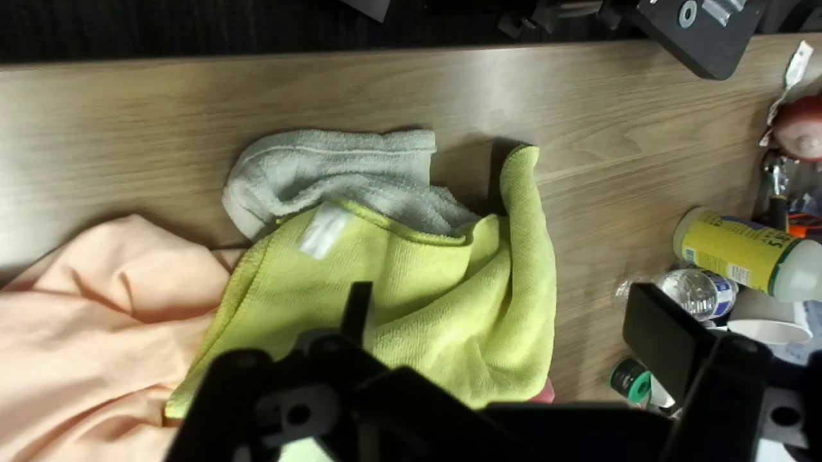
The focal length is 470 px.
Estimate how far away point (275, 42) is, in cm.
94.1
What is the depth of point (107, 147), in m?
0.25
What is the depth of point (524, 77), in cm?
37.1
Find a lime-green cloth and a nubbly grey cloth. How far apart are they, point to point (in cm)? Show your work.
Lime-green cloth: at (449, 308), depth ≈ 29.1 cm
Nubbly grey cloth: at (333, 168), depth ≈ 29.8 cm
Difference in the image plane ≈ 11.4 cm
Depth difference = 29.8 - 29.1 = 0.7 cm
Straight-line distance = √(difference in the image plane² + depth difference²) = √(11.4² + 0.7²) = 11.4 cm
